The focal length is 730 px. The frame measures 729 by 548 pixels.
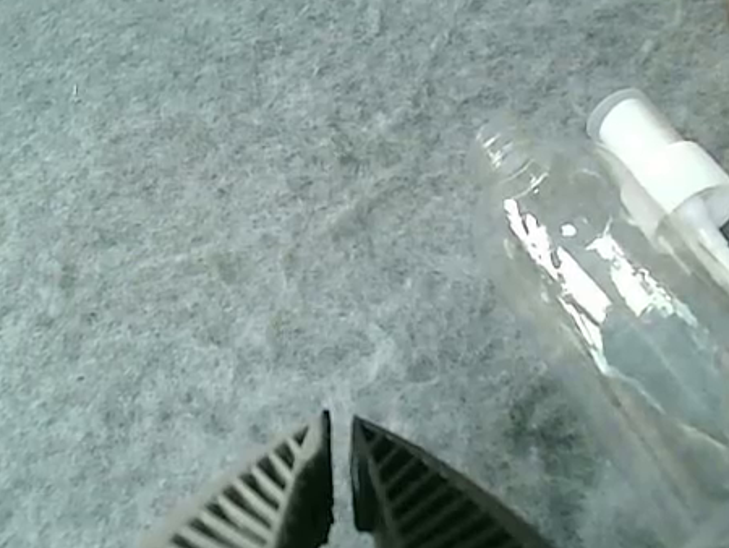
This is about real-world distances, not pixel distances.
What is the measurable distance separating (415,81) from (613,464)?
16.5 cm

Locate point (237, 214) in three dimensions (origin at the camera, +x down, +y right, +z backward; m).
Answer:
(-0.021, -0.045, -0.261)

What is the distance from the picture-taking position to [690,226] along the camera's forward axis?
0.574ft

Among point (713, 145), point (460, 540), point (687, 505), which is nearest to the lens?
point (460, 540)

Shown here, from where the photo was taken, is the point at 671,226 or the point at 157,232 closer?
the point at 671,226

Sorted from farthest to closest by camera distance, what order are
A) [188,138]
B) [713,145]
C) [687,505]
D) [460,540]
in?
1. [188,138]
2. [713,145]
3. [687,505]
4. [460,540]

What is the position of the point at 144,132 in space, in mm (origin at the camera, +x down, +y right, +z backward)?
(-58, -90, -310)

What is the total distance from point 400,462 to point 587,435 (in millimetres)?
77

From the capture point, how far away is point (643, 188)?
184 millimetres

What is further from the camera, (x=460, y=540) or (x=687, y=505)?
(x=687, y=505)

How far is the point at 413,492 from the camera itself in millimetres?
107

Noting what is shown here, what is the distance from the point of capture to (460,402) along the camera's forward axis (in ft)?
0.618

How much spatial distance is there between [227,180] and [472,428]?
0.471 ft

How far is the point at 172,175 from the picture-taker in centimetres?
28.9

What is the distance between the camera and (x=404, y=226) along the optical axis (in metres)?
0.225

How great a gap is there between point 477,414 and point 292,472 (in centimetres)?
8.5

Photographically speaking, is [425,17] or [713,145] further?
[425,17]

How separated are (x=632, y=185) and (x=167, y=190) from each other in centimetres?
17.5

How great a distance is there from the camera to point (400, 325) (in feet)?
0.683

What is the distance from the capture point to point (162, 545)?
0.094 meters

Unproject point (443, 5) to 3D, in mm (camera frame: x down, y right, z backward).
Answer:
(-107, 32, -301)

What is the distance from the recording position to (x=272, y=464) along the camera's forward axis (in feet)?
0.375

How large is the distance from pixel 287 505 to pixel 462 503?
0.082 feet
